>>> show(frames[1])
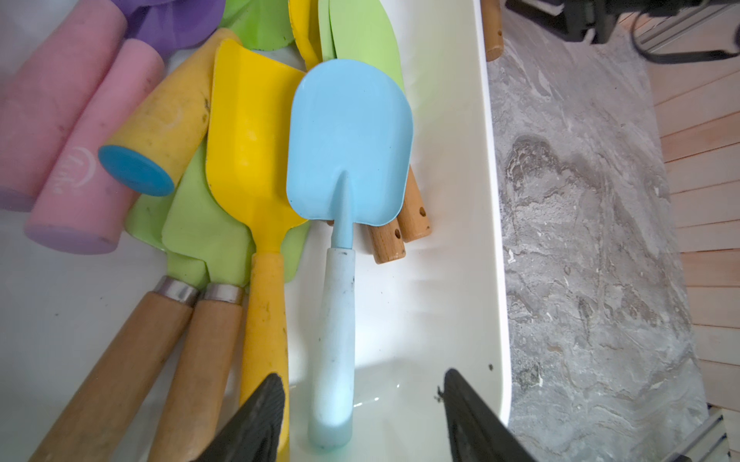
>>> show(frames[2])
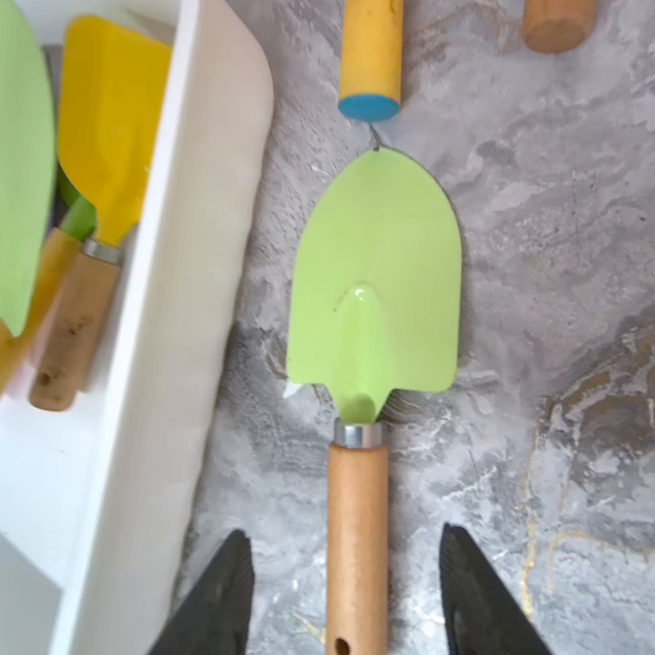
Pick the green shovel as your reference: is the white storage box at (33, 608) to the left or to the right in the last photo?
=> Left.
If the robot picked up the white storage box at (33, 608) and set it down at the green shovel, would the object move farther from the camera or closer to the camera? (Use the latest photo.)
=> Closer.
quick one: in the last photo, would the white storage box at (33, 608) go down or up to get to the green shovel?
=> Up.
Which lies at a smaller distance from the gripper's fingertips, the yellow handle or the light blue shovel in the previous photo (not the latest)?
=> The yellow handle.
